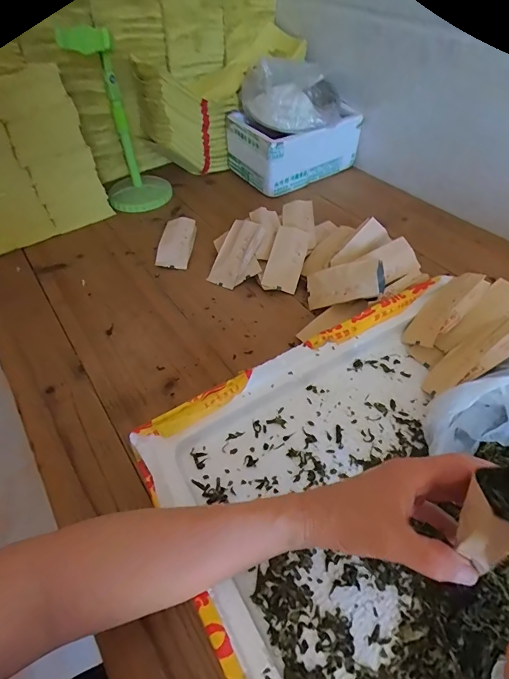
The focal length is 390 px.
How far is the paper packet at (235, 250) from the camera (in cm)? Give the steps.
Opposite edges: (253, 221), (226, 288)
Actual size ≈ 11.3 cm
Size in pixels = sqrt((253 - 226)^2 + (288 - 221)^2) = 72 px
Depth = focal length * actual size / size in pixels = 390 * 11.3 / 72 = 61.2 cm
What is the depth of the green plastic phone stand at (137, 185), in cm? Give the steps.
Opposite edges: (84, 25), (145, 212)
Actual size ≈ 36.1 cm
Size in pixels = sqrt((145 - 84)^2 + (212 - 25)^2) = 197 px
Depth = focal length * actual size / size in pixels = 390 * 36.1 / 197 = 71.5 cm
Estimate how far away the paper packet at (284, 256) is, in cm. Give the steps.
Opposite edges: (294, 227), (274, 290)
Actual size ≈ 10.1 cm
Size in pixels = sqrt((294 - 274)^2 + (290 - 227)^2) = 66 px
Depth = focal length * actual size / size in pixels = 390 * 10.1 / 66 = 59.7 cm
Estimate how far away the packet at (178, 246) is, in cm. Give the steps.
Opposite edges: (182, 216), (170, 268)
Actual size ≈ 9.1 cm
Size in pixels = sqrt((182 - 170)^2 + (268 - 216)^2) = 53 px
Depth = focal length * actual size / size in pixels = 390 * 9.1 / 53 = 67.0 cm
